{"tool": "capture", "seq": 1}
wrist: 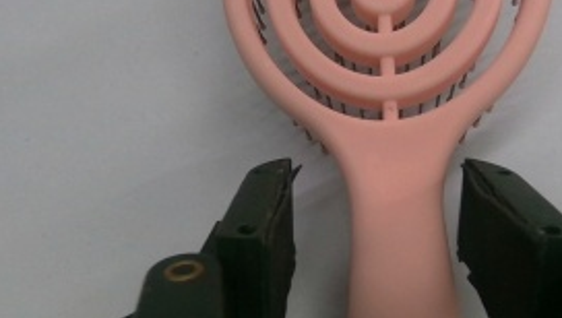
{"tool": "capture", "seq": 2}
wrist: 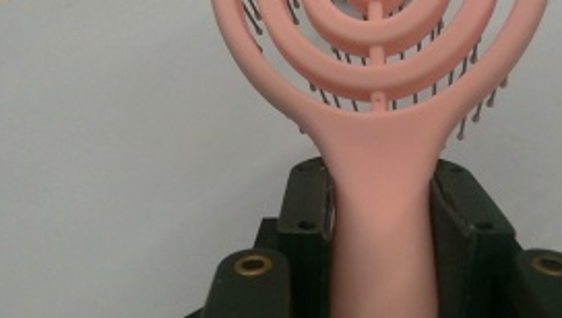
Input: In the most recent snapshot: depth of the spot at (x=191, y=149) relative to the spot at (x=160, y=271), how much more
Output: From the camera, the spot at (x=191, y=149) is more distant than the spot at (x=160, y=271) by 3.3 cm.
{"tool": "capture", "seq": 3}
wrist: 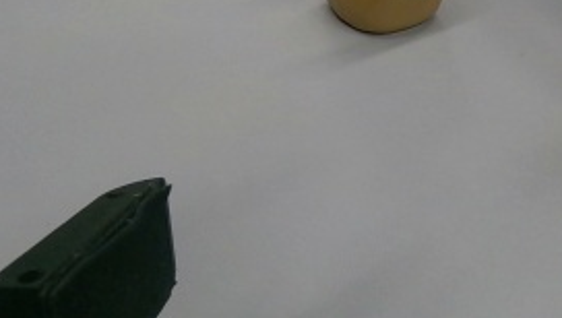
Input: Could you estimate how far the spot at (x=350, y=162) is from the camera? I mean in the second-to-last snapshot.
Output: Relative to the camera, the spot at (x=350, y=162) sits at a depth of 7.9 cm.
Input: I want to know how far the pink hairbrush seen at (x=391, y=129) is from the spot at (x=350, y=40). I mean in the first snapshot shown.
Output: A string stretched from the pink hairbrush seen at (x=391, y=129) to the spot at (x=350, y=40) would measure 2.2 cm.
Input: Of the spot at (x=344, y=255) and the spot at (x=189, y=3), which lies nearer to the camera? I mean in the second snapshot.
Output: Of the two, the spot at (x=344, y=255) and the spot at (x=189, y=3), the one nearest the camera is the spot at (x=344, y=255).
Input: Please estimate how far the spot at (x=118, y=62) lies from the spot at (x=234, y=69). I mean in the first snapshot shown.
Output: From the spot at (x=118, y=62) to the spot at (x=234, y=69) it is 3.5 cm.
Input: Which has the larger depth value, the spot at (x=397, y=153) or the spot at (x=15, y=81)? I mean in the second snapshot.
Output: Of the spot at (x=397, y=153) and the spot at (x=15, y=81), the one sitting further away is the spot at (x=15, y=81).
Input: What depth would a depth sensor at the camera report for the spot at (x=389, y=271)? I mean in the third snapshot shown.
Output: The scene depth at the spot at (x=389, y=271) is 17.3 cm.
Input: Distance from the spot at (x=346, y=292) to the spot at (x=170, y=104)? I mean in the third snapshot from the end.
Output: Taking depth into account, the spot at (x=170, y=104) and the spot at (x=346, y=292) are 7.2 cm apart.
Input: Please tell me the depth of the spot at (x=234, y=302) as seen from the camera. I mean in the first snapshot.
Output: Judging by eye, the spot at (x=234, y=302) is 7.2 cm from the camera.
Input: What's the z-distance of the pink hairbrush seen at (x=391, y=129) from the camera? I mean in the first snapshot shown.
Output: In camera coordinates, the pink hairbrush seen at (x=391, y=129) has a depth of 9.7 cm.
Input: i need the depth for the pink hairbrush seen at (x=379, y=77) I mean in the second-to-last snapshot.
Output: From the lens, the pink hairbrush seen at (x=379, y=77) is about 8.1 cm away.
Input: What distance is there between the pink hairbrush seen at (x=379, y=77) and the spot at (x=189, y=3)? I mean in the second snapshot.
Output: The distance separating the pink hairbrush seen at (x=379, y=77) and the spot at (x=189, y=3) is roughly 25.2 cm.
